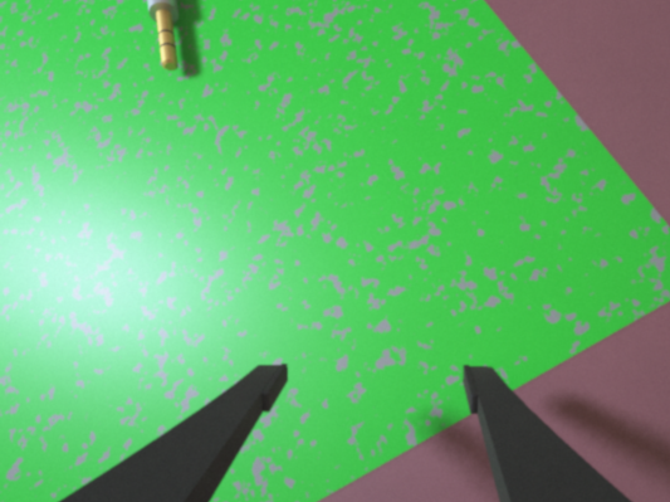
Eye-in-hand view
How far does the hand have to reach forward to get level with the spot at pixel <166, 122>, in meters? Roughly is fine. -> Roughly 0.09 meters
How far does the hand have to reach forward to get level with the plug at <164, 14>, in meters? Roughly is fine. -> Roughly 0.11 meters
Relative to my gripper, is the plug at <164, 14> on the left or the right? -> Left
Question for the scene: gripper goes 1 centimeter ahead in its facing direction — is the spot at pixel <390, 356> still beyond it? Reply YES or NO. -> YES
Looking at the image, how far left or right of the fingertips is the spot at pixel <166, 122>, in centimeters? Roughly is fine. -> Left: 9 centimeters
